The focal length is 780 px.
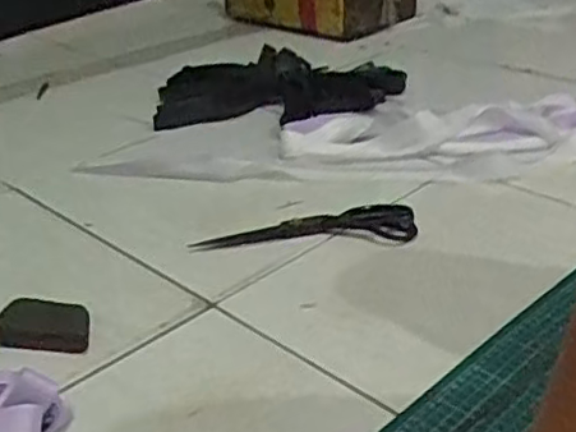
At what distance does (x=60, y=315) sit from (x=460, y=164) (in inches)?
21.21

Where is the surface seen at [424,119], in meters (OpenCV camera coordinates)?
(0.191, -0.135, 1.089)

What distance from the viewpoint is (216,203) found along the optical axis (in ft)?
3.18

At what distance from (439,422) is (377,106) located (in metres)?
0.69

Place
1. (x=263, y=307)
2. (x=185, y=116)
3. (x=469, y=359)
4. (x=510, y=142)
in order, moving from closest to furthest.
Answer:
(x=469, y=359) < (x=263, y=307) < (x=510, y=142) < (x=185, y=116)

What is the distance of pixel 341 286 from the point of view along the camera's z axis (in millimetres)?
763

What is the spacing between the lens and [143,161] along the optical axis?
1.01 metres

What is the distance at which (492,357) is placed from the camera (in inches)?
25.53

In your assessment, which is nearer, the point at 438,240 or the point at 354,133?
the point at 438,240

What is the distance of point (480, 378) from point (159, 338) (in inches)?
11.18

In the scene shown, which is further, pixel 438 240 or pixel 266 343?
pixel 438 240

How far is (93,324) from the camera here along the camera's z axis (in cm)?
70.7

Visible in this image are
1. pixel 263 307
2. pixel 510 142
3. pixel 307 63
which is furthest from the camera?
pixel 307 63

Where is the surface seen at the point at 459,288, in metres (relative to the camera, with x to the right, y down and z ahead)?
(0.166, 0.070, 0.757)

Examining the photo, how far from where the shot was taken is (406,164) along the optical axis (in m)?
1.00

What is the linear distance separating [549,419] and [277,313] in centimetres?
50.9

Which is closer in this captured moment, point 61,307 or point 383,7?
point 61,307

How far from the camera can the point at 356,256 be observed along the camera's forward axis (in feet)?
2.66

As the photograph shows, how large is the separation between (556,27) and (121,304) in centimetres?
112.8

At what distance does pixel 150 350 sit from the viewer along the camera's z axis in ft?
2.27

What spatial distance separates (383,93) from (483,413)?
0.72 metres

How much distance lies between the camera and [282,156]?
103.0 cm

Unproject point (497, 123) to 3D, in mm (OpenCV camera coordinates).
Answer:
(291, -129, 1081)
